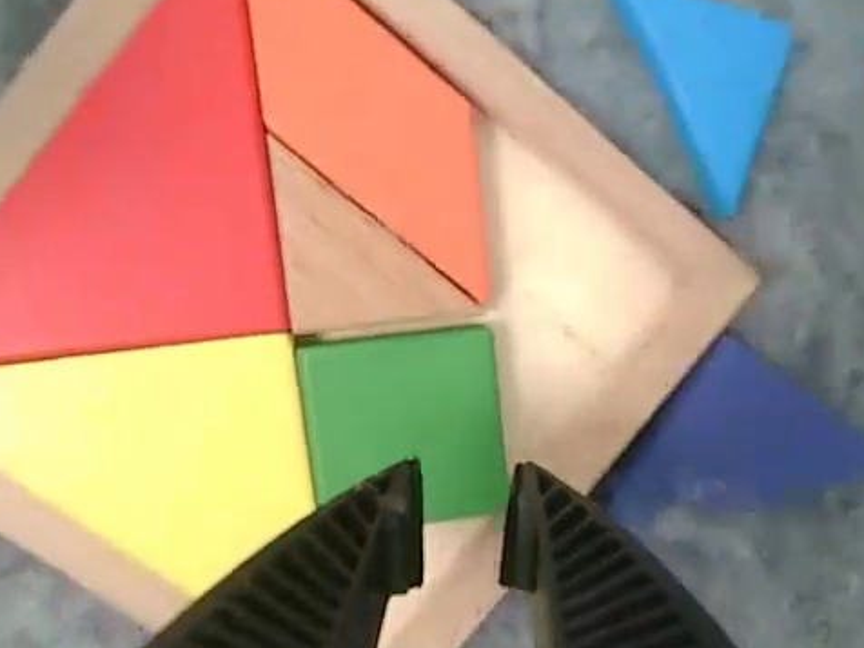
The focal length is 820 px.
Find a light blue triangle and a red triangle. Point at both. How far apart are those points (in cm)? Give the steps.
Light blue triangle: at (710, 68), depth ≈ 14.7 cm
Red triangle: at (138, 211), depth ≈ 14.4 cm
Offset in the image plane ≈ 10.5 cm
Depth offset = 14.7 − 14.4 = 0.3 cm
Distance = √(offset in the image plane² + depth offset²) = √(10.5² + 0.3²) = 10.5 cm
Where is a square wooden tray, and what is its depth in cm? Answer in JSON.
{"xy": [581, 294], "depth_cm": 15.8}
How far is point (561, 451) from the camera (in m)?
0.157
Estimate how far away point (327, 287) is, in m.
0.150
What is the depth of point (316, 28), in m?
0.145
